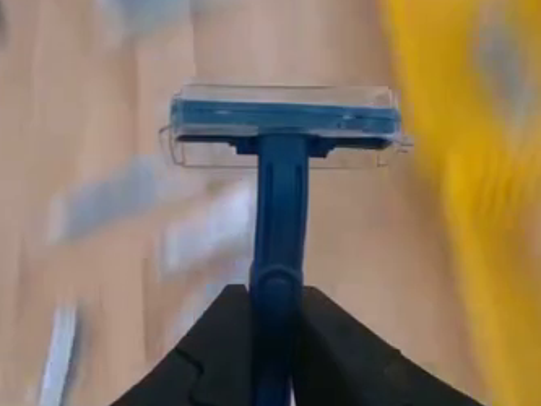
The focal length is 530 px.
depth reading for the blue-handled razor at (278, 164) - 96 mm
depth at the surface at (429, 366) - 278 mm
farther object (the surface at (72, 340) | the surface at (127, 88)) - The surface at (127, 88)
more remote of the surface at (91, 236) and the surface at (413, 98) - The surface at (91, 236)
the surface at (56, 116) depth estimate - 399 mm
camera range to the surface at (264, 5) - 398 mm
